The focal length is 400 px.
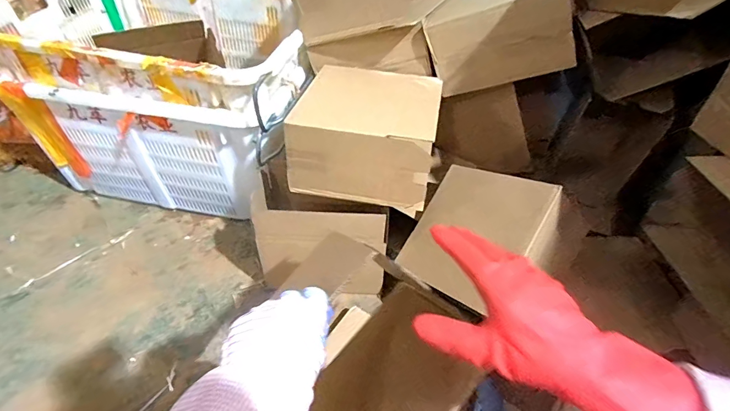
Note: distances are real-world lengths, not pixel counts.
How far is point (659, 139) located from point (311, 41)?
72.5 cm

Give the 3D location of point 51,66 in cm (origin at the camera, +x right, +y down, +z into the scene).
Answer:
(-60.5, -26.8, 77.7)

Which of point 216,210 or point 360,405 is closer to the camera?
point 360,405

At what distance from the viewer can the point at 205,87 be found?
0.723 metres

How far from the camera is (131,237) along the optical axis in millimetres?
976

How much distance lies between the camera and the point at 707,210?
0.610 m

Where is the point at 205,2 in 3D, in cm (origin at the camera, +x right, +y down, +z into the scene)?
(-40.7, -51.8, 102.9)

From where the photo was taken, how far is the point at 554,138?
3.281ft

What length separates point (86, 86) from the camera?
2.603 ft

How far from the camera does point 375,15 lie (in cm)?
74.2

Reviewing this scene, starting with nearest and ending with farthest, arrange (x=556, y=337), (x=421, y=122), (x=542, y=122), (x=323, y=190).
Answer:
(x=556, y=337), (x=421, y=122), (x=323, y=190), (x=542, y=122)

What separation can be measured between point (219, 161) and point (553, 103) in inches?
30.65

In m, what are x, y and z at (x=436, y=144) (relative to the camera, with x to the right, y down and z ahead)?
(0.183, -0.156, 1.036)

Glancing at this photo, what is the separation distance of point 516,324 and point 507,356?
0.025 meters

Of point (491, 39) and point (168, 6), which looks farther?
point (168, 6)

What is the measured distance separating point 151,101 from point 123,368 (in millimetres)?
515

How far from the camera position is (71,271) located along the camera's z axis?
89.9cm

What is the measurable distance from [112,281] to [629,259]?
107.7 cm

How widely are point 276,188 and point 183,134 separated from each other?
21.7 centimetres

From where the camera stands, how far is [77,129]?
87.5 cm

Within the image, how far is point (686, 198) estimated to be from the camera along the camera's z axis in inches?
24.99

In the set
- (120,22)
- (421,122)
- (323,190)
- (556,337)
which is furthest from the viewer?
(120,22)

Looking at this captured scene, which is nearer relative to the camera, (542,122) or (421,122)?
(421,122)
